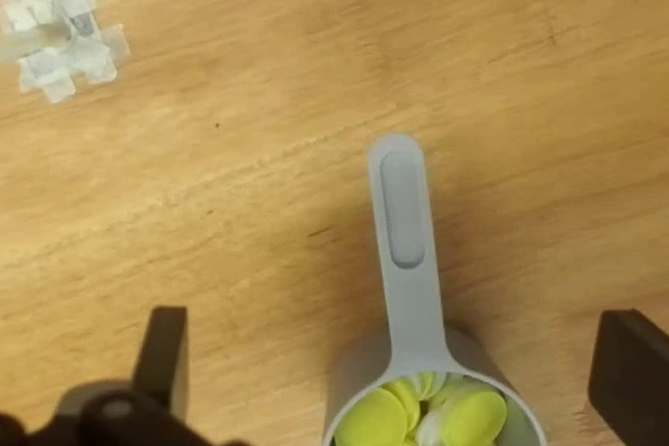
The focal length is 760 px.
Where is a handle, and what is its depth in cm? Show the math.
Position in the image: (400, 192)
Edges: (399, 134), (420, 368)
Apparent size = √((420 - 399)² + (368 - 134)²) = 235 px
Real size ≈ 8.5 cm
Depth = focal length × real size / apparent size = 760 × 8.5 / 235 = 27.5 cm
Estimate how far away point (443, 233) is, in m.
0.32
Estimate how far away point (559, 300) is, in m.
0.33
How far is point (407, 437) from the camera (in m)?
0.32
